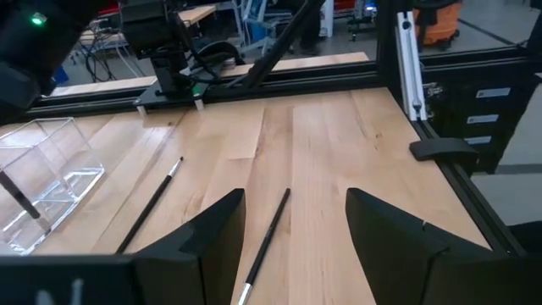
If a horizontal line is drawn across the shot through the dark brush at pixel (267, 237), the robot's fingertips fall above it.
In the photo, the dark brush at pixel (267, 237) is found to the left of the gripper.
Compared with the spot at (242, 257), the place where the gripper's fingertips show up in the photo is higher.
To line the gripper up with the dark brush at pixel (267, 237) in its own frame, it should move 1.6 centimetres to the left and 9.1 centimetres down.
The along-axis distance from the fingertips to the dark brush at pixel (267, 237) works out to 10.0 centimetres.
